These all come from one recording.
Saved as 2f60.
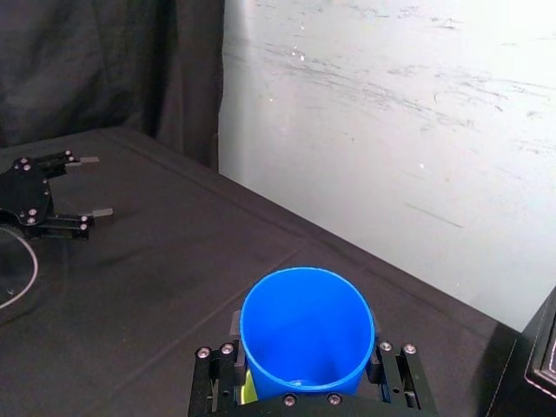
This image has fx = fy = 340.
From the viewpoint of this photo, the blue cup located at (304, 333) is 7.4 inches away.
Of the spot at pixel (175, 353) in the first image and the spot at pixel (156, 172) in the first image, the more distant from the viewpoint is the spot at pixel (156, 172) in the first image.
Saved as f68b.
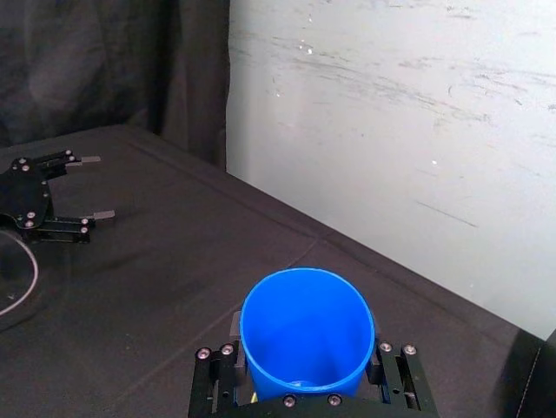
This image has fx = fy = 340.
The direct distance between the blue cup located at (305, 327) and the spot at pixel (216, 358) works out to 2.2 inches.
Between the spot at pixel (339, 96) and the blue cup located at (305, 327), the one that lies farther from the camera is the spot at pixel (339, 96).
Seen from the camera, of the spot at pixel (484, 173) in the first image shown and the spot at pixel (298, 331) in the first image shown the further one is the spot at pixel (484, 173) in the first image shown.
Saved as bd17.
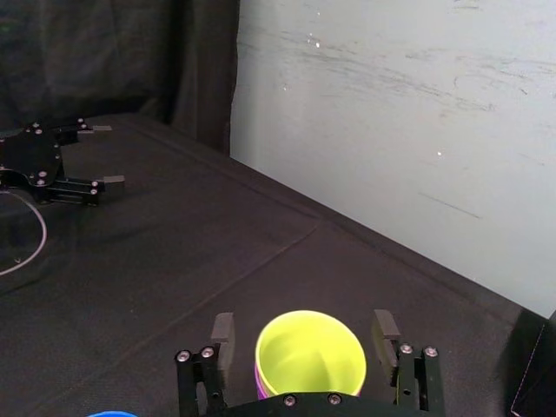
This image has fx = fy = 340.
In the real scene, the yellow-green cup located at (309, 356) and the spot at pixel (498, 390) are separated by 7.4 inches, point to point.
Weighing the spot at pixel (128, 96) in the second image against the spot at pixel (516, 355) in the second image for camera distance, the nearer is the spot at pixel (516, 355) in the second image.
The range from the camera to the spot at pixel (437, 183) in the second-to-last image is 24.7 inches.
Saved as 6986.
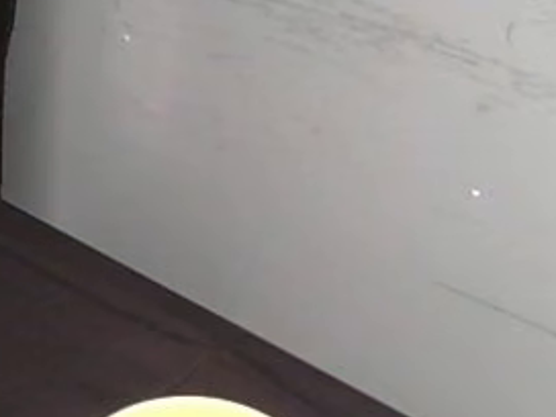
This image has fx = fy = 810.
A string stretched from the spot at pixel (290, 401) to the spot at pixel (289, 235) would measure 13.8 inches.
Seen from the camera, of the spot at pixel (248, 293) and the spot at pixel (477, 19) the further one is the spot at pixel (248, 293).
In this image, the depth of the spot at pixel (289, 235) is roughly 31.5 inches.
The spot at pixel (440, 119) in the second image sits 23.0 inches from the camera.
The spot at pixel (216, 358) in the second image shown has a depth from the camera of 6.0 inches.
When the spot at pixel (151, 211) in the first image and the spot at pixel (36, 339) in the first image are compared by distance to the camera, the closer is the spot at pixel (36, 339) in the first image.
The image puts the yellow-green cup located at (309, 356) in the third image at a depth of 8.7 inches.
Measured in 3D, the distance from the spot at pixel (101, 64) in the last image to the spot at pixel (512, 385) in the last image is 20.8 inches.
